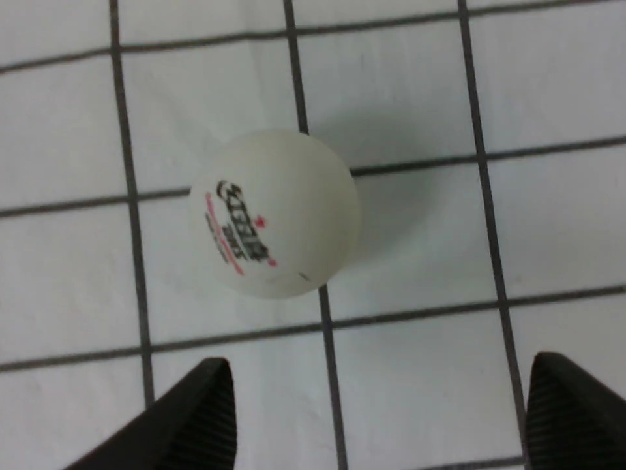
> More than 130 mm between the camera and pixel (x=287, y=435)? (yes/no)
yes
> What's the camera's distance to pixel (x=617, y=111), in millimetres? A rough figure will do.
288 mm
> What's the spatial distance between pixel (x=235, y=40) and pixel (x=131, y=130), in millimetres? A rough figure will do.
67 mm
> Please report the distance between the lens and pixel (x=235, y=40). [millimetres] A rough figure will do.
299 mm
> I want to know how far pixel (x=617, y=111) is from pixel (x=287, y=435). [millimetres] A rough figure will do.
228 mm
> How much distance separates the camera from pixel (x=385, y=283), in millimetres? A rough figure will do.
290 mm
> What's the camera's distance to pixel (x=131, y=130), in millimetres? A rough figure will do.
297 mm
